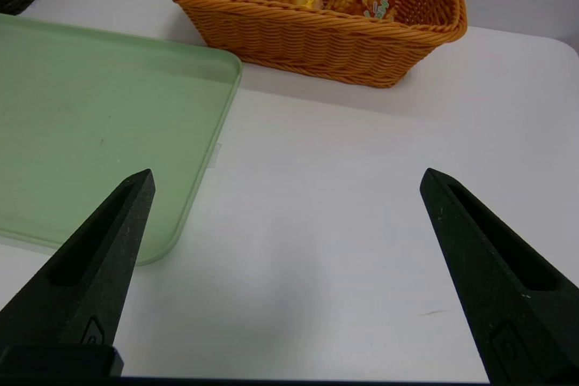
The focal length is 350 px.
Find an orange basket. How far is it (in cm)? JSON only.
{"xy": [359, 50], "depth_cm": 34.0}
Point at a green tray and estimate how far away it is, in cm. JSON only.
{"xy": [57, 106], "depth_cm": 35.6}
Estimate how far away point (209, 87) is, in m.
0.38
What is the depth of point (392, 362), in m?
0.23
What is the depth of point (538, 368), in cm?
6.6
